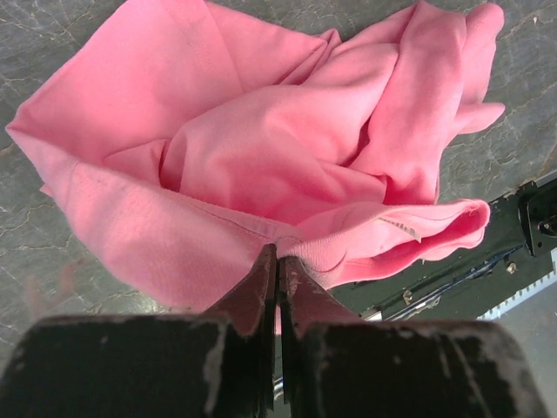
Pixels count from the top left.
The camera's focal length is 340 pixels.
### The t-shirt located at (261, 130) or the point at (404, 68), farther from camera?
point at (404, 68)

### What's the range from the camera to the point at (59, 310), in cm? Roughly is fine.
23

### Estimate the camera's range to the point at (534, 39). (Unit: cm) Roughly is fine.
32

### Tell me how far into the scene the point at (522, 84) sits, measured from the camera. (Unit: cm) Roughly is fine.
33

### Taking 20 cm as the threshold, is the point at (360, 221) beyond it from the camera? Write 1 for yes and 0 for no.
0

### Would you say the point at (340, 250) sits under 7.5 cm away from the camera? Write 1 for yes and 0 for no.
0

